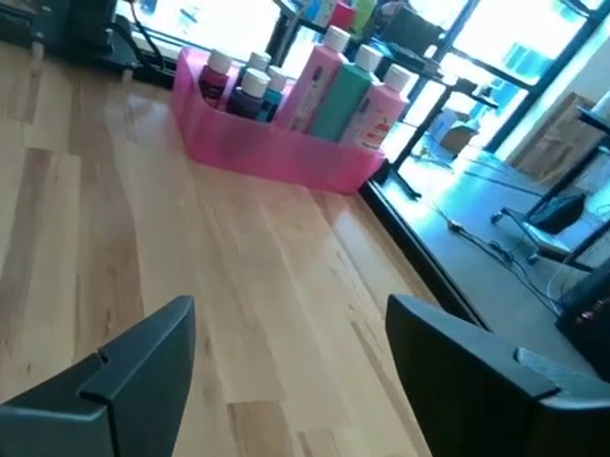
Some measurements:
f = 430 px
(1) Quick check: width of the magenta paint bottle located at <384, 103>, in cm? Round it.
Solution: approximately 5 cm
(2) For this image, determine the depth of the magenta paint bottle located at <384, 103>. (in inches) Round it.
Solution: approximately 19 in
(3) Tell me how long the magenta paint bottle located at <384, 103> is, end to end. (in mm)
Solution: approximately 99 mm
